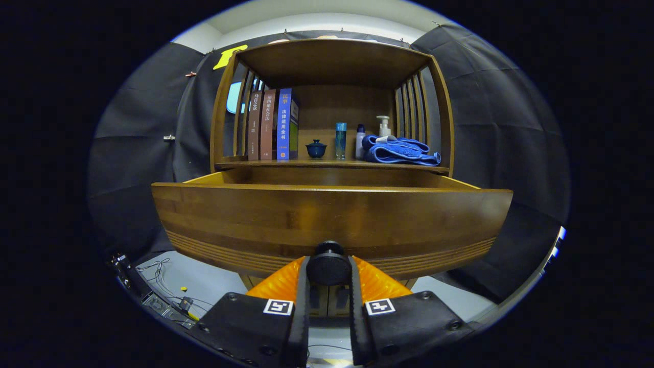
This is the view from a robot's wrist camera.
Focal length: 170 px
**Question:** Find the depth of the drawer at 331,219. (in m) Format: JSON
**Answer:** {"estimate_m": 0.139}

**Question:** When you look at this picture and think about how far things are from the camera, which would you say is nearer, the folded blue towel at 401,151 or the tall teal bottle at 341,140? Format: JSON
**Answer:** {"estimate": "folded blue towel"}

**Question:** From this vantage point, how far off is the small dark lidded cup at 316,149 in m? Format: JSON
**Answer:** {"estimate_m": 0.517}

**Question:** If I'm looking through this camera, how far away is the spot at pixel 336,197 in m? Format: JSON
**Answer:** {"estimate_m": 0.135}

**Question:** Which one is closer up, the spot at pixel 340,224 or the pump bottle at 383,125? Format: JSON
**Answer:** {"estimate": "spot at pixel 340,224"}

